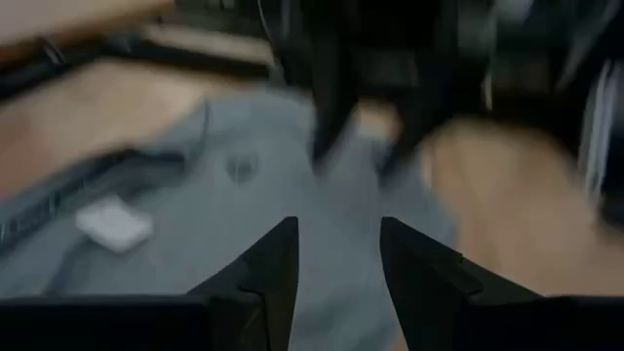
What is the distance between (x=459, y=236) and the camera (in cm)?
30.2

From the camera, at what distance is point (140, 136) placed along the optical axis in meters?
0.36

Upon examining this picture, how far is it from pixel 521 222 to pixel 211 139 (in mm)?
356

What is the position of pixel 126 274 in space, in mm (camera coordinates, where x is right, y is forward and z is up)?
(-138, 229, -70)

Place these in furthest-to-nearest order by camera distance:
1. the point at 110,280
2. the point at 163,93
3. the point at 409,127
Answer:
the point at 163,93
the point at 110,280
the point at 409,127

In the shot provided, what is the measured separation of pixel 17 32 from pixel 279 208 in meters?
0.48

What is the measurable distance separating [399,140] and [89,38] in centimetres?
60.8

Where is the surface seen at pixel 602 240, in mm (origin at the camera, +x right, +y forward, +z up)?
(298, 323, -64)

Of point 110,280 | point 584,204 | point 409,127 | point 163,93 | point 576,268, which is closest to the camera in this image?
point 409,127

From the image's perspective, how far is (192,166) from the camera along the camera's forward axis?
33.4 cm

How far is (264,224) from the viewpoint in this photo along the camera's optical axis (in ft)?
0.93

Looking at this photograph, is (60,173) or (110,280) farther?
(60,173)

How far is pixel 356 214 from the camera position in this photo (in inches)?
12.14

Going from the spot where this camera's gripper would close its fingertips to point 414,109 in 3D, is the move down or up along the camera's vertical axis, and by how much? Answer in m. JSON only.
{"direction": "up", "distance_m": 0.057}

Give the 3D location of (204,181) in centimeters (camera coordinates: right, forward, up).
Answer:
(-11.1, 31.8, -0.3)

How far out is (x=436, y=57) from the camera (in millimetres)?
172

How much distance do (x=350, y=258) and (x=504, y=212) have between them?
0.19 m

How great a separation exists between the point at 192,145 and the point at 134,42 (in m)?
0.33

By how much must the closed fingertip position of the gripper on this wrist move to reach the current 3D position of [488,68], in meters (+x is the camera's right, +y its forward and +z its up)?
(0.087, 0.064, 0.080)

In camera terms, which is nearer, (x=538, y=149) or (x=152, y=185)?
(x=152, y=185)

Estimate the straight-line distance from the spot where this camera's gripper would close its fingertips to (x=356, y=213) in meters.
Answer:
0.20

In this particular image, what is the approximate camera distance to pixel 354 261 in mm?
264

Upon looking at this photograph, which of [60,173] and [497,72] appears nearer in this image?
[497,72]

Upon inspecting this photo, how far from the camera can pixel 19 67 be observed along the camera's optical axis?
0.42 m

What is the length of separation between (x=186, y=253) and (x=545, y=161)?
46.9 cm

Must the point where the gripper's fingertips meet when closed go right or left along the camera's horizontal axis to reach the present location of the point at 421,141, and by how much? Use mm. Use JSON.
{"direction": "right", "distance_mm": 51}

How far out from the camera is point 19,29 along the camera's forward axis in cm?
46.2
